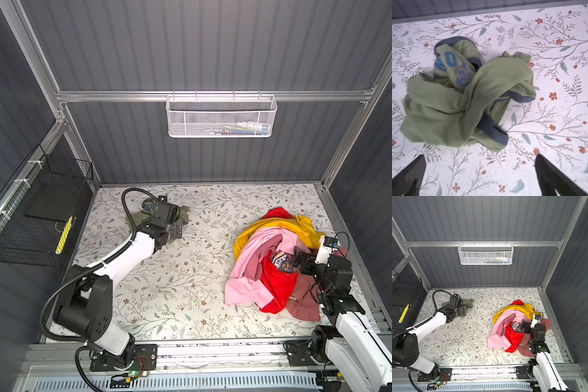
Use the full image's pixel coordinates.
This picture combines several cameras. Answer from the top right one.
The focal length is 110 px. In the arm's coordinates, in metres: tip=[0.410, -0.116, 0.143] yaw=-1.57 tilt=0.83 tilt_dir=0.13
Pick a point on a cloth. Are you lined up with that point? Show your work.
Cloth: pixel (458, 105)
Spot straight below the gripper: (487, 150)
Error right in the image ~ -0.044 m
Error up in the image ~ 0.070 m
Image right, in the arm's axes = (cos(yaw), sin(yaw)) = (cos(-1.57), sin(-1.57)) = (0.001, -1.000)
Image up, in the arm's axes = (-sin(yaw), cos(yaw)) = (1.000, 0.001)
Move = error right * image right + error up * image up = -0.044 * (0.001, -1.000) + 0.070 * (1.000, 0.001) = (0.070, 0.044) m
Target = tip + move = (0.410, -0.116) + (0.070, 0.044) = (0.480, -0.072) m
Distance to move = sqrt(0.070**2 + 0.044**2) = 0.083 m
Lined up (within 0.02 m)? 0.083 >= 0.02, so no
